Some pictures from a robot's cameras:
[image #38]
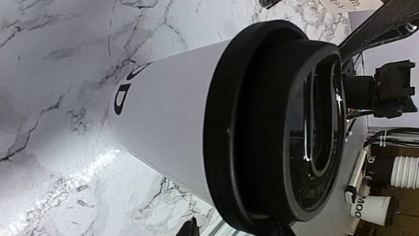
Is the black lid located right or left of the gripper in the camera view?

right

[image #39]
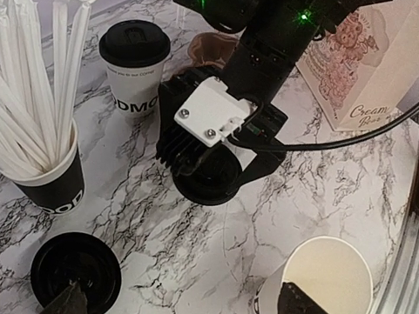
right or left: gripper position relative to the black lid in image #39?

right

